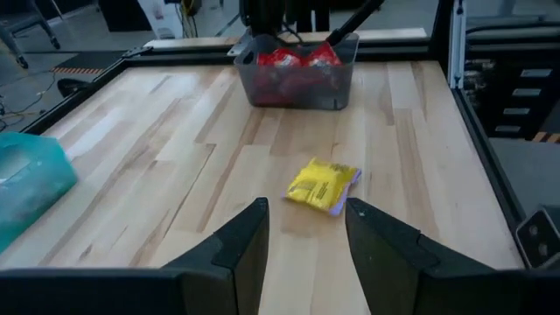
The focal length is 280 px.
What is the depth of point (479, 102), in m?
0.590
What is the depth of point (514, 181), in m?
0.344
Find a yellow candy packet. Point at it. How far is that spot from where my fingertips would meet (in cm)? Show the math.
Where the fingertips would meet: pixel (308, 209), depth: about 11.0 cm
Yellow candy packet: pixel (318, 188), depth: about 32.9 cm
Ahead = object depth - fingertip depth = 32.9 - 11.0 = 21.9 cm
Right of the fingertips: about 3.1 cm
Down from the fingertips: about 1.4 cm
Total distance = sqrt(ahead^2 + right^2 + down^2) = sqrt(21.9^2 + 3.1^2 + 1.4^2) = 22.2 cm
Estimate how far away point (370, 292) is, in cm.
8.4
